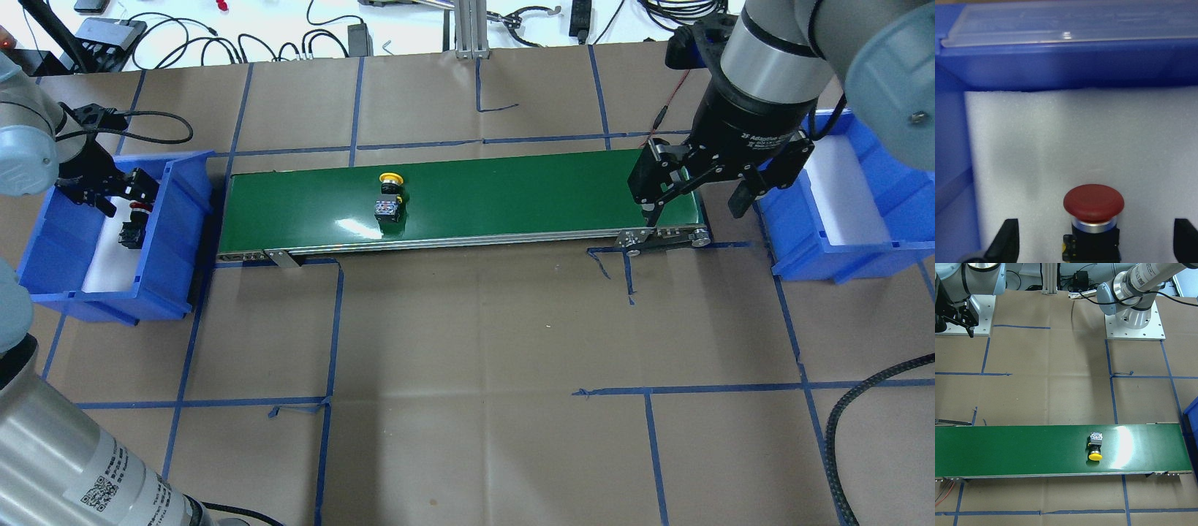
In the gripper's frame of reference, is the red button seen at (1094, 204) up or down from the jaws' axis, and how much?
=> up 1.4 cm
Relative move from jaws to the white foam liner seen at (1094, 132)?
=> left 0.2 cm / up 5.6 cm / forward 2.0 cm
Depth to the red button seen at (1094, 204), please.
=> roughly 15.4 cm
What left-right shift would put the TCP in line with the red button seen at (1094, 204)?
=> left 0.3 cm
